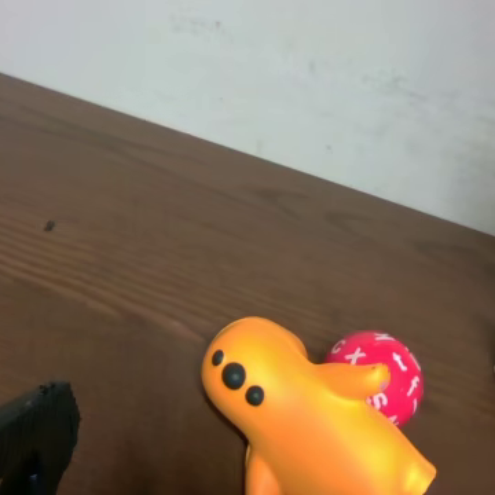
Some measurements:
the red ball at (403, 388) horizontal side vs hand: right
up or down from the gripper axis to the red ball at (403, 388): down
